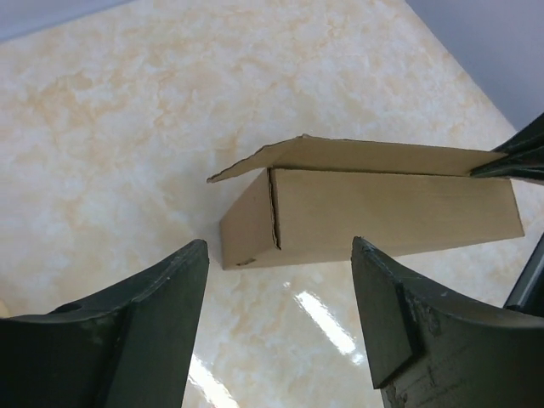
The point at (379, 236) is 0.183 m above the tabletop.
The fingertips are 0.255 m off the tabletop.
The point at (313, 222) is 0.185 m above the tabletop.
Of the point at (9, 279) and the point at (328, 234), the point at (9, 279) is lower.
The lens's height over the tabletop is 0.393 m.
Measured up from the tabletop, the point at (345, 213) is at 0.185 m.
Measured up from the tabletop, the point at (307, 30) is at 0.000 m.
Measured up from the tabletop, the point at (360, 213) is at 0.185 m.
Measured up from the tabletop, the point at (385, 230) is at 0.184 m.
